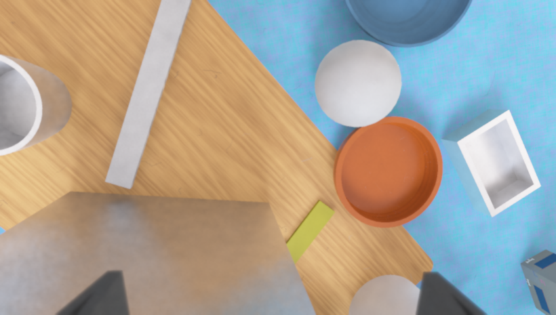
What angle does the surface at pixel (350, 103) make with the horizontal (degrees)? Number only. 37
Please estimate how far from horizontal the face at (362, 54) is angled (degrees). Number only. 38
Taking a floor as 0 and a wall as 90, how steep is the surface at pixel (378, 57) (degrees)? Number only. 36
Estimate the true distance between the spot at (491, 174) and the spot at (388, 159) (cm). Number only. 10.7
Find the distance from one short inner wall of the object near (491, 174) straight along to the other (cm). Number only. 7.1
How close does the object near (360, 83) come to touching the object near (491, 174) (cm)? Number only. 7.5
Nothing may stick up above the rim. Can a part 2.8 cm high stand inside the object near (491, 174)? Nope.
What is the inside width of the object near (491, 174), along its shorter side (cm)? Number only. 4.4
